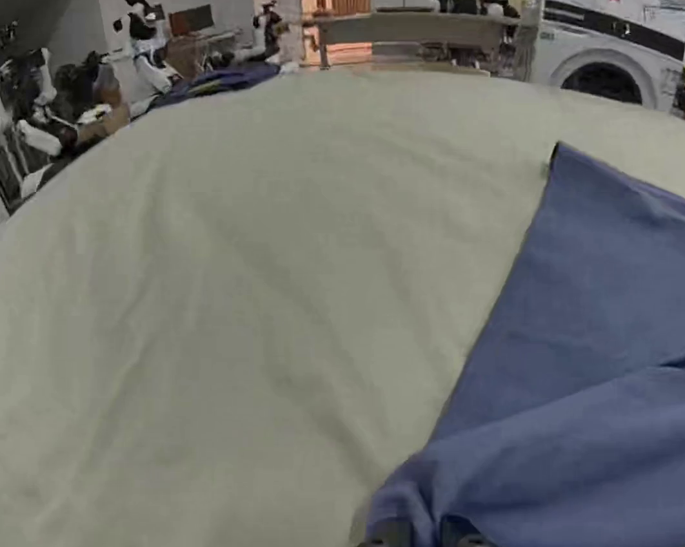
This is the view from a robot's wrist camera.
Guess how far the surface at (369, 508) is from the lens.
roughly 12.2 cm
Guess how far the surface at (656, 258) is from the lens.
roughly 20.9 cm
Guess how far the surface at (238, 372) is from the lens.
roughly 18.5 cm
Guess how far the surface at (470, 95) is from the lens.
roughly 61.7 cm
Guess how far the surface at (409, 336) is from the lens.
roughly 18.7 cm
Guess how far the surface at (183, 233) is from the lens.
roughly 30.6 cm
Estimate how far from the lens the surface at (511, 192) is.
roughly 29.8 cm
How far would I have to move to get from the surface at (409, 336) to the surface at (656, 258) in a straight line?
roughly 20.6 cm
